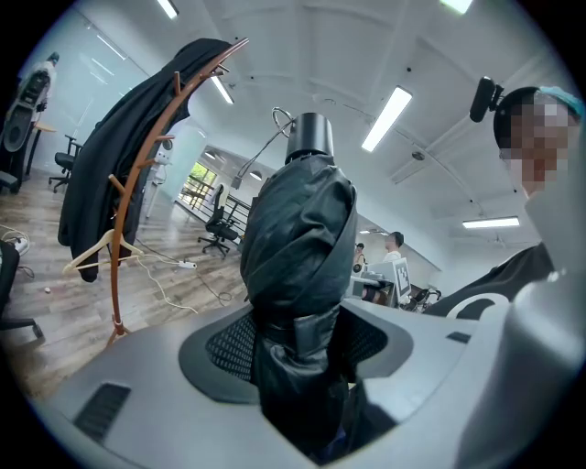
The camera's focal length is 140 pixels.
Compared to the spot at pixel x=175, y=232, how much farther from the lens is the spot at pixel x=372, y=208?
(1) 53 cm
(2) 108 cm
(2) 108 cm
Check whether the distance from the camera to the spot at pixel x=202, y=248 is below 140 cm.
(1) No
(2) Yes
(1) No
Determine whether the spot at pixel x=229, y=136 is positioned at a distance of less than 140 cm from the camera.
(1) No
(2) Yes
(1) No
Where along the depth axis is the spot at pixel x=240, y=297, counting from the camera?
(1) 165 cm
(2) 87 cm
(1) 165 cm
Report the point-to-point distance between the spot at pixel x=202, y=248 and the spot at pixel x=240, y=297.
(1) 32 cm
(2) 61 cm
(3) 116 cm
(3) 116 cm
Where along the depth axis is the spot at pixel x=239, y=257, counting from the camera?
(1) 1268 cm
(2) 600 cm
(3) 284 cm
(3) 284 cm
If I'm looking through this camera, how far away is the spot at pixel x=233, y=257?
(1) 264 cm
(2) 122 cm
(1) 264 cm
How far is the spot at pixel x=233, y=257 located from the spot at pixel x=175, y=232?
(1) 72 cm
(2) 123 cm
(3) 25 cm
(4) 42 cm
(2) 123 cm
